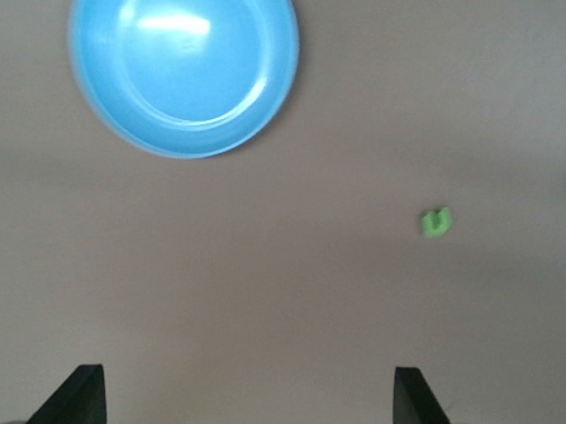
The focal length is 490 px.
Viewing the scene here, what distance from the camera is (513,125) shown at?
18.32 inches

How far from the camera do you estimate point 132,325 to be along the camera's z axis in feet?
1.756

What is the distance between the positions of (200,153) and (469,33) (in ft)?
0.881

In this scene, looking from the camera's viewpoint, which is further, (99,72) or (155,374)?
(155,374)

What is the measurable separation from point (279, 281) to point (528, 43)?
32.9 centimetres

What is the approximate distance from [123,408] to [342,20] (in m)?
0.482

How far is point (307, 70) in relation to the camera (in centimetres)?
45.6

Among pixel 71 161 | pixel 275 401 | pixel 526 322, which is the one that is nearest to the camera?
pixel 71 161

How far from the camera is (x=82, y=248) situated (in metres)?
0.511

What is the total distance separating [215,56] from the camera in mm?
449

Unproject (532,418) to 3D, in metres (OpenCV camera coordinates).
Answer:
(0.283, 0.234, 0.556)

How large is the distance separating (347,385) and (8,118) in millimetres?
452

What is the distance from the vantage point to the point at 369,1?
0.437m

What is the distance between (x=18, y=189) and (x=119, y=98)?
149 mm

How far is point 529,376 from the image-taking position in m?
0.541

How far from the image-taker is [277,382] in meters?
0.551

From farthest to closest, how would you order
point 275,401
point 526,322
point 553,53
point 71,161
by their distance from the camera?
point 275,401 → point 526,322 → point 71,161 → point 553,53

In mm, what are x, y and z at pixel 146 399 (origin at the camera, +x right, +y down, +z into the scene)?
(-157, 215, 561)

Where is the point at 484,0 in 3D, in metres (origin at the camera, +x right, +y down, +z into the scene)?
(0.179, -0.189, 0.435)

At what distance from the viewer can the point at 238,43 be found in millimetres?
445

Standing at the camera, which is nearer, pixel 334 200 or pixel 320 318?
pixel 334 200

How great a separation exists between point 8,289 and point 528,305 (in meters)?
0.557

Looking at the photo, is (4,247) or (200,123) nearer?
(200,123)
